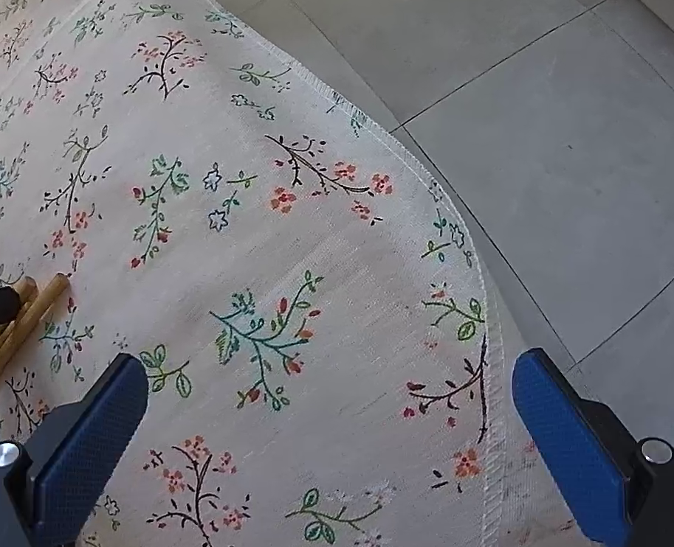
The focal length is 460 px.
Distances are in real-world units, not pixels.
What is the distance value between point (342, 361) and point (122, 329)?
0.102m

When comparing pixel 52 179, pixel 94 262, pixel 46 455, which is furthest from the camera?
pixel 52 179

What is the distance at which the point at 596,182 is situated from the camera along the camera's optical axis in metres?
0.396

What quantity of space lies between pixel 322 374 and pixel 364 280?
38 mm

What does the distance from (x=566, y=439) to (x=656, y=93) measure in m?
0.497

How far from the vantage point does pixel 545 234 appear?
1.320 feet

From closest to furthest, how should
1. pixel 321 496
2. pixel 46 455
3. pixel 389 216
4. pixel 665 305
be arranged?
pixel 46 455, pixel 321 496, pixel 389 216, pixel 665 305

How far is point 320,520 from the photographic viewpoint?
15.2 cm

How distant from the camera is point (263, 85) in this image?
225mm

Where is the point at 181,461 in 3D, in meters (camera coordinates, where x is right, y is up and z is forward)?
(-0.064, -0.079, 0.170)

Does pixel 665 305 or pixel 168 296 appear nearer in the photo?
pixel 168 296

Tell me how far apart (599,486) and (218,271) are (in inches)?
6.13

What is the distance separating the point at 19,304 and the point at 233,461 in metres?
0.147

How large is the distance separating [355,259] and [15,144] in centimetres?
24.8

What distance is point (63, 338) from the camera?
7.81 inches

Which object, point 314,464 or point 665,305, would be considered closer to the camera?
point 314,464

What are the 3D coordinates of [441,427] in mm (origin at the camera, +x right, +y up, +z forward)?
(36, -54, 148)

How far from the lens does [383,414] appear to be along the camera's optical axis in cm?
15.4

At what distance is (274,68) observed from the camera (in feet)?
0.767

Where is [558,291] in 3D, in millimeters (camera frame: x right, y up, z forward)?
(207, -20, 390)

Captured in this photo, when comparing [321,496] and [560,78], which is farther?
[560,78]

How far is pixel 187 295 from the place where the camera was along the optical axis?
184mm

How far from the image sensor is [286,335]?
16.9cm
